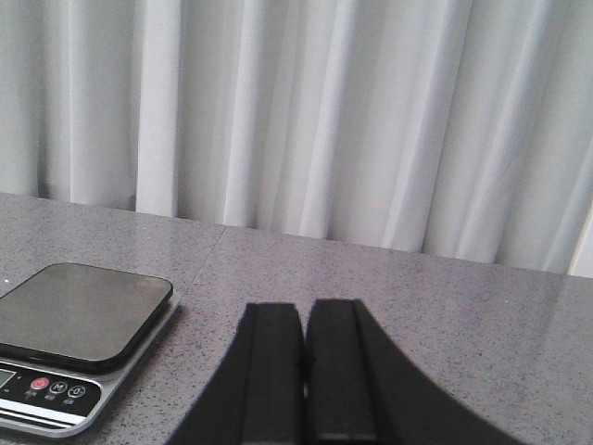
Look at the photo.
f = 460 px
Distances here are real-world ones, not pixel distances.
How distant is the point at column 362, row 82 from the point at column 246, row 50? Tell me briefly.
The distance is about 18.2 centimeters.

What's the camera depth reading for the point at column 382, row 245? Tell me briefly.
It's 76.4 centimeters away.

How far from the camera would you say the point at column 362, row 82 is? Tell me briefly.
I'd estimate 70.0 centimeters.

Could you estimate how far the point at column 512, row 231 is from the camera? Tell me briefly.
I'd estimate 75.6 centimeters.

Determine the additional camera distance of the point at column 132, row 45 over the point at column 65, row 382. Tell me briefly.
Something like 37.6 centimeters.

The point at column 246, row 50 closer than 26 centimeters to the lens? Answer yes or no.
no

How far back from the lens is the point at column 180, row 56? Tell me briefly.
Around 67.2 centimeters.

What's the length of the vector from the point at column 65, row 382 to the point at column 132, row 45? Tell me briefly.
It comes to 54.8 centimeters.

